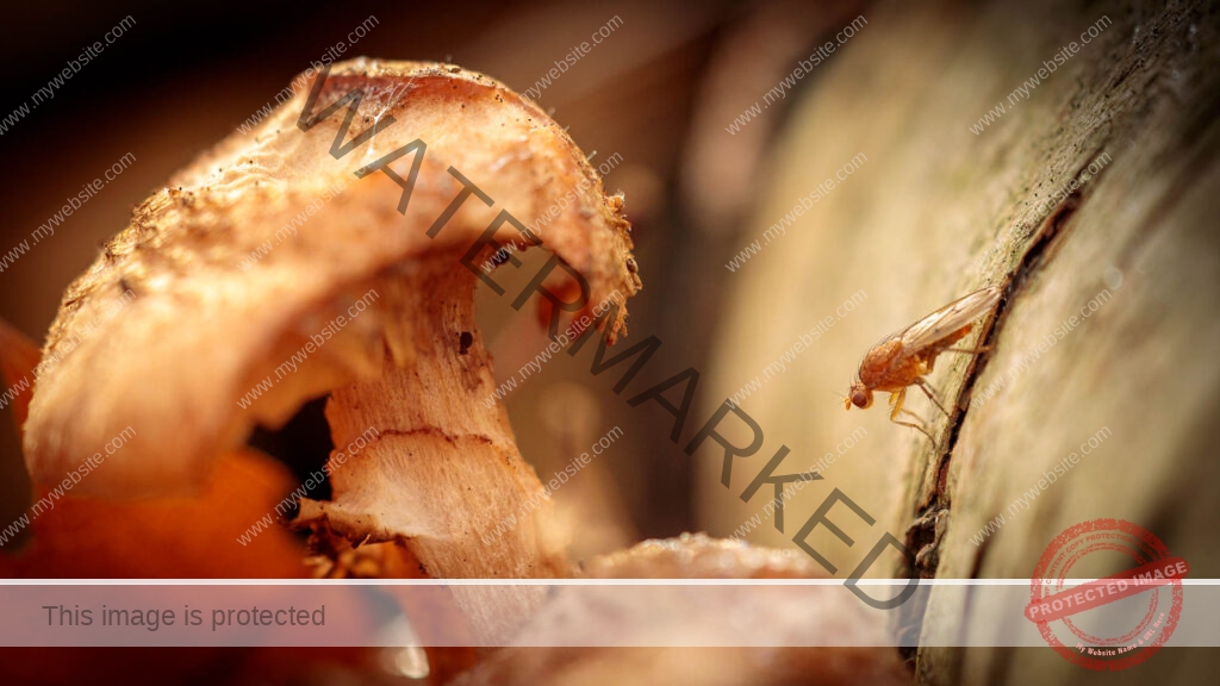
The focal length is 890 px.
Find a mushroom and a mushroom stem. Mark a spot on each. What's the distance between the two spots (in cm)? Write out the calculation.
Mushroom: at (341, 317), depth ≈ 3.9 cm
Mushroom stem: at (437, 453), depth ≈ 4.7 cm
Difference across the image ≈ 0.7 cm
Depth difference = 4.7 - 3.9 = 0.8 cm
Straight-line distance = √(difference across the image² + depth difference²) = √(0.7² + 0.8²) = 1.1 cm
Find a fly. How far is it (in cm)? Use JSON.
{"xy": [919, 355], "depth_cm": 4.7}
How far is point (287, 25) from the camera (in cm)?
5.7
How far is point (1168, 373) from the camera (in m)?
0.034
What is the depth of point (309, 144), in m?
0.044
